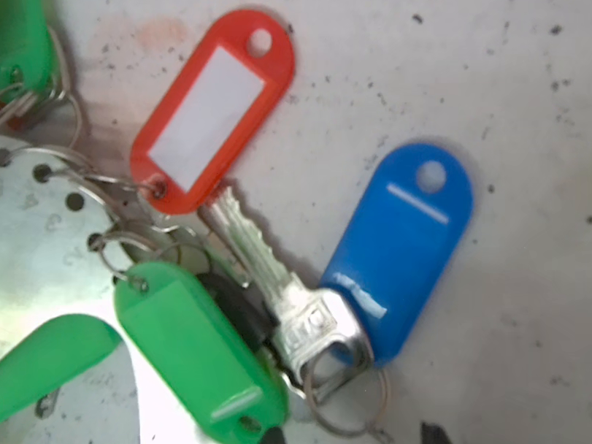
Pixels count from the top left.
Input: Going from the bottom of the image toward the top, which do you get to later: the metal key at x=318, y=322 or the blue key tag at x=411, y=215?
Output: the blue key tag
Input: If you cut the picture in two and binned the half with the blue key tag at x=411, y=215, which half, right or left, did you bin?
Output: right
